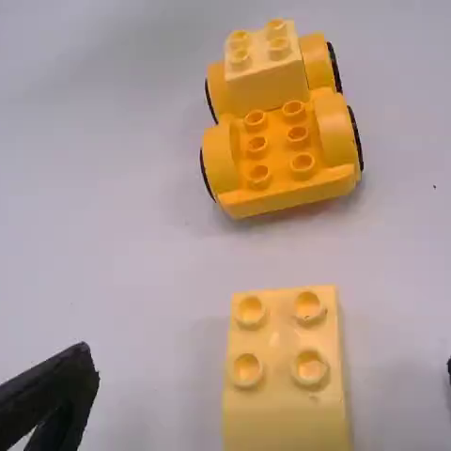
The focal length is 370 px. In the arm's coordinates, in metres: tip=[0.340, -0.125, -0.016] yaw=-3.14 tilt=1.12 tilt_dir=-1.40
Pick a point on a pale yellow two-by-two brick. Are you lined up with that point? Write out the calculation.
Pale yellow two-by-two brick: at (266, 70)
Going straight down, the gripper lands at: (276, 364)
Gap right in the picture ≈ 0.003 m
Gap up in the picture ≈ 0.105 m
Picture right, in the arm's axes = (cos(yaw), sin(yaw)) = (cos(-3.14), sin(-3.14)) = (-1.000, -0.002)
Picture up, in the arm's axes = (-sin(yaw), cos(yaw)) = (0.002, -1.000)
Move = gap right × picture right + gap up × picture up = 0.003 × (-1.000, -0.002) + 0.105 × (0.002, -1.000) = (-0.003, -0.105) m
New position = tip + move = (0.340, -0.125) + (-0.003, -0.105) = (0.337, -0.230) m
Distance to move = √((-0.003)² + (-0.105)²) = 0.105 m
Lined up (within 0.02 m)? 0.105 ≥ 0.02, so no
